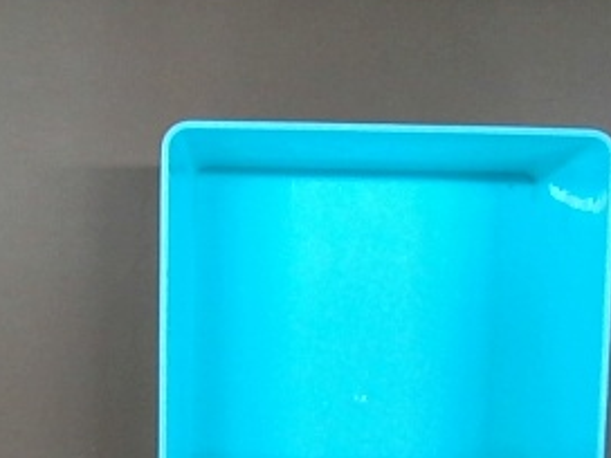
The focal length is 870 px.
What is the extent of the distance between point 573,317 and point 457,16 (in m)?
0.21

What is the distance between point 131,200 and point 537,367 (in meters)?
0.27

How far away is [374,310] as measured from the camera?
560 millimetres

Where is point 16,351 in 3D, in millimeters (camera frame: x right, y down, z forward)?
(-186, 79, 546)

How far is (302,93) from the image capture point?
1.862 ft

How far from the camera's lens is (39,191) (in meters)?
0.55

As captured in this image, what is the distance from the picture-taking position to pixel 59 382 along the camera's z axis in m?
0.55

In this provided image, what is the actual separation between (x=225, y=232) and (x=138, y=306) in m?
0.07

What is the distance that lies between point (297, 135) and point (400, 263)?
0.447 feet

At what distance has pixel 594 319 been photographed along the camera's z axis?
467mm

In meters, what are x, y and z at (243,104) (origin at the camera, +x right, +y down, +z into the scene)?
(-0.040, -0.078, 0.565)

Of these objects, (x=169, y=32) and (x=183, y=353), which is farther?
(x=169, y=32)

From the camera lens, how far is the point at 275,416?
55.2 cm

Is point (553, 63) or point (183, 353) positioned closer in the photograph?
point (183, 353)

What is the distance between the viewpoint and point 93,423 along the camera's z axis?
1.791 feet

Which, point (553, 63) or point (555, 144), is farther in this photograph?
point (553, 63)

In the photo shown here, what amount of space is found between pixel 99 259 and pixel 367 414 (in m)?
0.20

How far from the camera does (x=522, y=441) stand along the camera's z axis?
54.7cm

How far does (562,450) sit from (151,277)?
27.0 centimetres

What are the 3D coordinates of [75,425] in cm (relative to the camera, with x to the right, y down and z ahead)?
(-14.9, 12.7, 54.5)

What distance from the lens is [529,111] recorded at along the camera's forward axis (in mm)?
577
